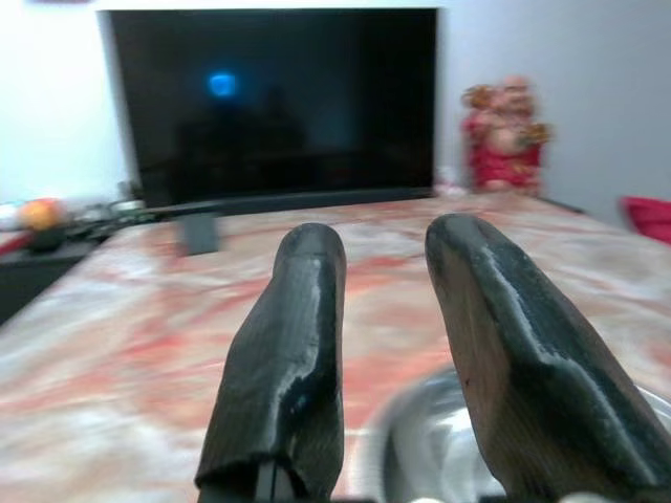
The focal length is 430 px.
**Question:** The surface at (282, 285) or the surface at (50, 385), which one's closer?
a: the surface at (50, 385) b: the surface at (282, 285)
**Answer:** b: the surface at (282, 285)

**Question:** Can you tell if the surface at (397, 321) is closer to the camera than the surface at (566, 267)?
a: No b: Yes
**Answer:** b: Yes

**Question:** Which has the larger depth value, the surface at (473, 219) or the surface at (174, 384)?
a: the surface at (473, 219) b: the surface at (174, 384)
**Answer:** b: the surface at (174, 384)

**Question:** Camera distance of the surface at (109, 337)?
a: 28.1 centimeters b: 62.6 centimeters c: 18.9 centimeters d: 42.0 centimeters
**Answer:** d: 42.0 centimeters

